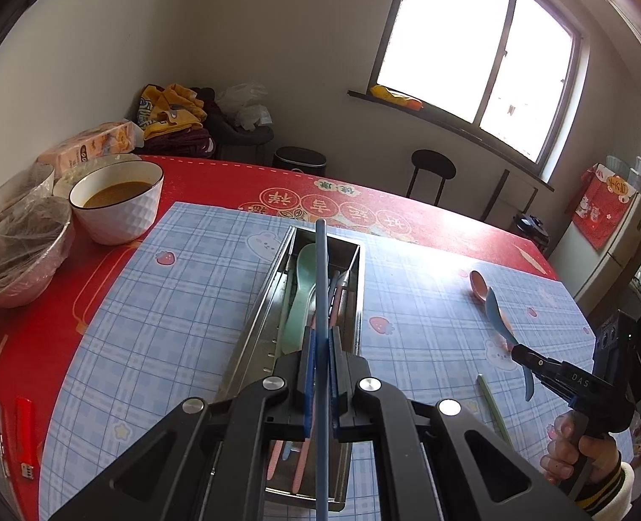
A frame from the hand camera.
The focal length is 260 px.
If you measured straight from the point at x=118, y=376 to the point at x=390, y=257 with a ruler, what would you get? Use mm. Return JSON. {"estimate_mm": 378}
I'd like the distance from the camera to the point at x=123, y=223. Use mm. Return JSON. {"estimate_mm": 249}
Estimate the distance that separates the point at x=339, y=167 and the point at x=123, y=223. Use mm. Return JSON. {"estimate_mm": 1127}
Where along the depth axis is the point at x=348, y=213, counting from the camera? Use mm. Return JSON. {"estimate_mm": 465}
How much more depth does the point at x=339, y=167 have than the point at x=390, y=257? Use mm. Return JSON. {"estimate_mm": 856}
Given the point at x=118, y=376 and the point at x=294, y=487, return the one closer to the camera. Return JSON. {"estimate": "point at x=294, y=487"}
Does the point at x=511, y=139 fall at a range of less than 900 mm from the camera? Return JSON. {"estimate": false}
